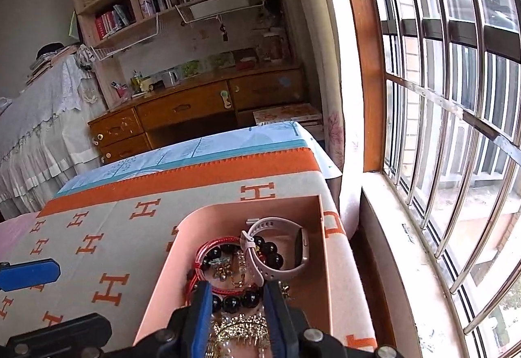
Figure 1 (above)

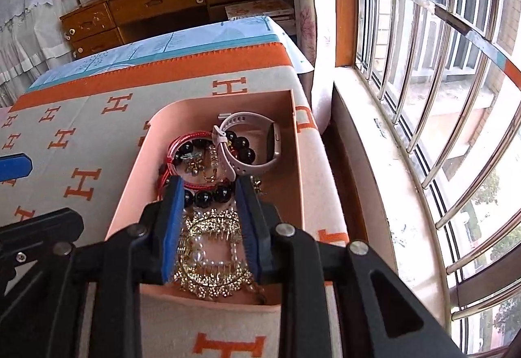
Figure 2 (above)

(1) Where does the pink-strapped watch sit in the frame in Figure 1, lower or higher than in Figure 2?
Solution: Lower
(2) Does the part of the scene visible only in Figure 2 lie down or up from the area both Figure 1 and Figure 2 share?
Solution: Down
